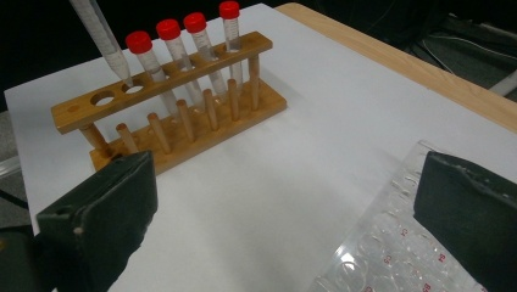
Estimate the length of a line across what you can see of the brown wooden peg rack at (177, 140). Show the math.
Actual size ≈ 8.8 cm
Edge pixels: (162, 81), (190, 157)
Size in pixels = √((190 - 162)² + (157 - 81)²) = 81 px
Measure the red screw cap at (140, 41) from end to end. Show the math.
Actual size ≈ 2.0 cm
Edge pixels: (128, 47), (149, 37)
Size in pixels = √((149 - 128)² + (47 - 37)²) = 23 px
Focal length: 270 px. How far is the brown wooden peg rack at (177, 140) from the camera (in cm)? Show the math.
Depth = focal length × actual size / size in pixels = 270 × 8.8 / 81 = 29.3 cm
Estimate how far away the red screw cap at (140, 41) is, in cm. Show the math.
Depth = focal length × actual size / size in pixels = 270 × 2.0 / 23 = 23.5 cm
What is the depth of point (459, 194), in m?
0.072
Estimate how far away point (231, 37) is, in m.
0.296
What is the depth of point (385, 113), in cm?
35.2
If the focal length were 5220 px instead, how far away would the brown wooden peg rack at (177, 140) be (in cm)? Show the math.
Depth = focal length × actual size / size in pixels = 5220 × 8.8 / 81 = 567.1 cm
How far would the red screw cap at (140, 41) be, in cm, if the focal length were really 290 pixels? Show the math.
Depth = focal length × actual size / size in pixels = 290 × 2.0 / 23 = 25.2 cm
